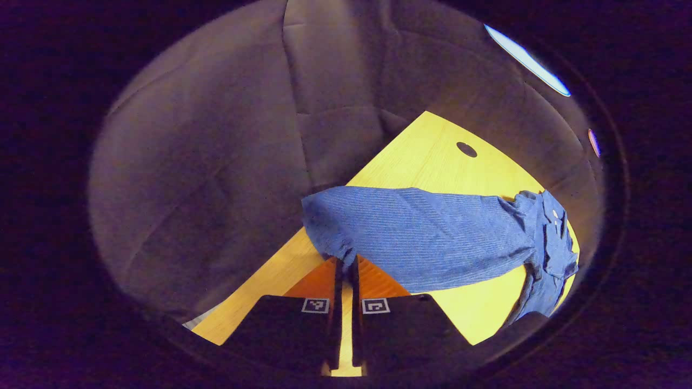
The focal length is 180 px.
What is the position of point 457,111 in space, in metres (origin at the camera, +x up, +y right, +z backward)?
(0.237, 0.266, -0.296)

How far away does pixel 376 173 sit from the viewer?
0.22 m

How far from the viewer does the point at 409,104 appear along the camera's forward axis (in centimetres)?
36.5

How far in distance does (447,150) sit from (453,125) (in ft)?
0.48

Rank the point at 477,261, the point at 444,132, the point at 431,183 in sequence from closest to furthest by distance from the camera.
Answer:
1. the point at 477,261
2. the point at 431,183
3. the point at 444,132

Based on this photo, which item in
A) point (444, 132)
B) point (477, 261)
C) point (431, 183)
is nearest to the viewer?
point (477, 261)

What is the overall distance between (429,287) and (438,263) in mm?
29

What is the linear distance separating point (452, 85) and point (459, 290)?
431 millimetres

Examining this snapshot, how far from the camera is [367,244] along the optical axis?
0.508ft

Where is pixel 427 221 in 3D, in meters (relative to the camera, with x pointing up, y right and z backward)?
(-0.028, 0.089, -0.171)

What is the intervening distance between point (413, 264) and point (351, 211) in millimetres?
86

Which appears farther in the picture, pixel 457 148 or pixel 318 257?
pixel 457 148

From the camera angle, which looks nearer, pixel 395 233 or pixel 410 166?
pixel 395 233

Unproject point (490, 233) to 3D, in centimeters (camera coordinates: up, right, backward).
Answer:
(-5.1, 18.5, -15.9)

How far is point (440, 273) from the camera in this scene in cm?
13.4

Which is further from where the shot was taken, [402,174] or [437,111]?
[437,111]

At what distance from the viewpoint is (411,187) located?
204 millimetres

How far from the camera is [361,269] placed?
108mm

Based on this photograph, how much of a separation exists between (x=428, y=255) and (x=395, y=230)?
0.149 ft

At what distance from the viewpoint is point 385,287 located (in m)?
0.09

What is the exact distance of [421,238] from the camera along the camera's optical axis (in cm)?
16.0

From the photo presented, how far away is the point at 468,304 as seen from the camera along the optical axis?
0.11 m

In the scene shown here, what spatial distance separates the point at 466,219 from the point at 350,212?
14.6 cm
